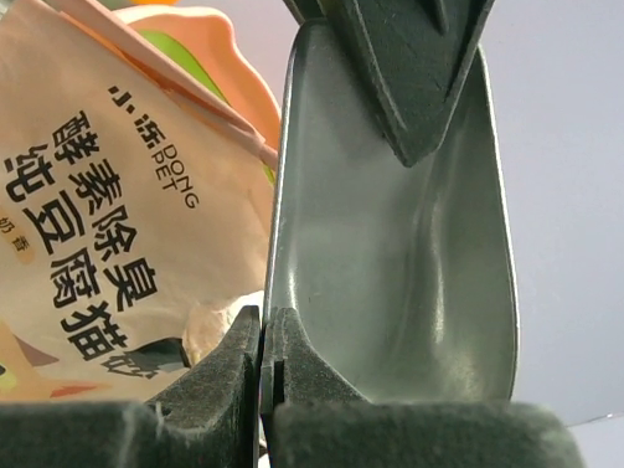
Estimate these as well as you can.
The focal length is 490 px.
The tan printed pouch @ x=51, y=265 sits 24.2 centimeters from the camera.
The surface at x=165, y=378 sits 25.6 centimeters from the camera.
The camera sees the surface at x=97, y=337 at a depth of 23.4 centimeters.
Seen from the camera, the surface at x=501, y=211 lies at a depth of 14.4 centimeters.
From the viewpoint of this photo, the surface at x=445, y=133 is 14.8 centimeters away.
